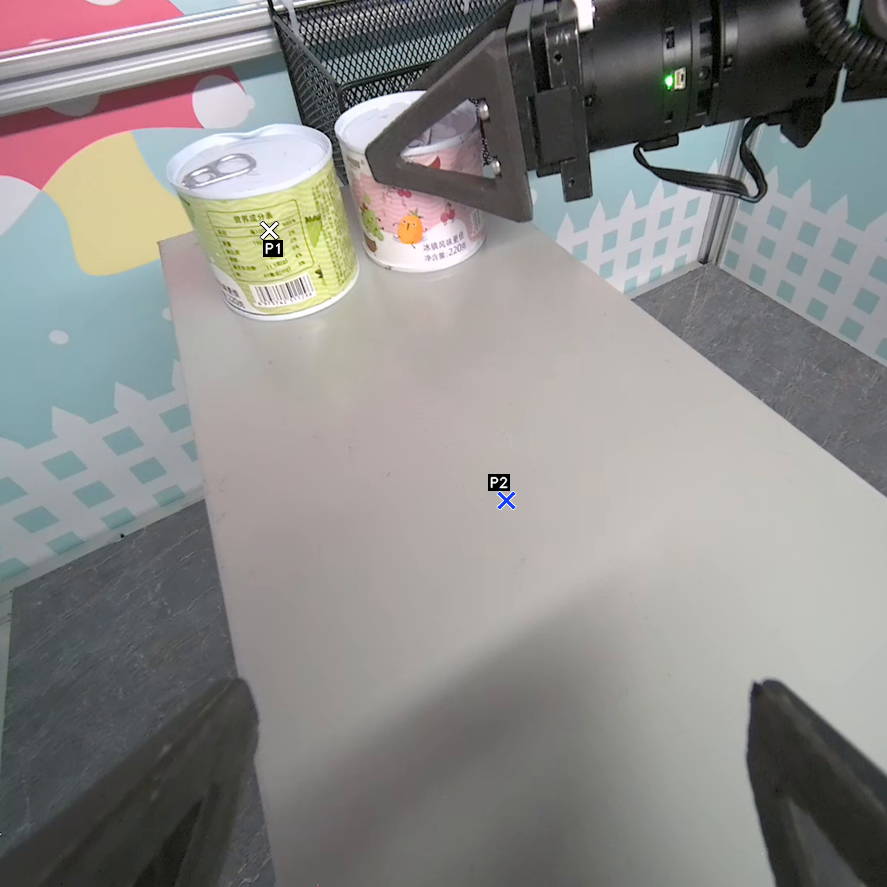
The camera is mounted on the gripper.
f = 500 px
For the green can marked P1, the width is 7.0 centimetres.
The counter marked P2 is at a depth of 18.0 centimetres.
